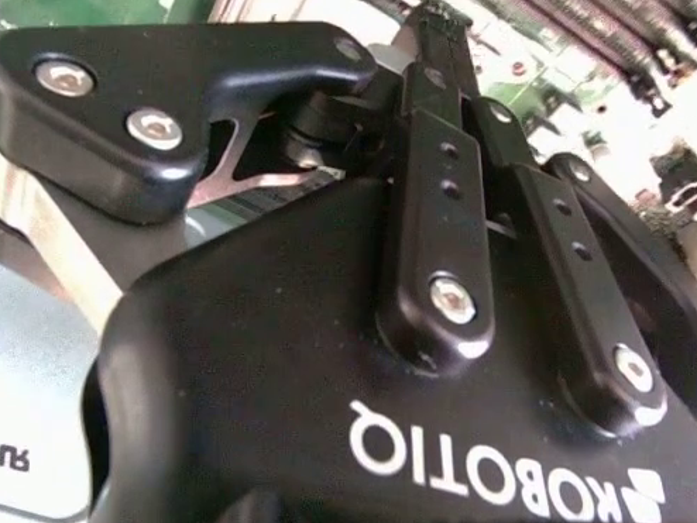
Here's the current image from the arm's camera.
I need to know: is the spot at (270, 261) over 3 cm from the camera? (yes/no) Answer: yes
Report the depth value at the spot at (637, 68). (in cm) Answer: approximately 16.2 cm
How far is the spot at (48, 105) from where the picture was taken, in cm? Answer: approximately 6.7 cm
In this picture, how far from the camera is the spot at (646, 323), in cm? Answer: approximately 9.5 cm
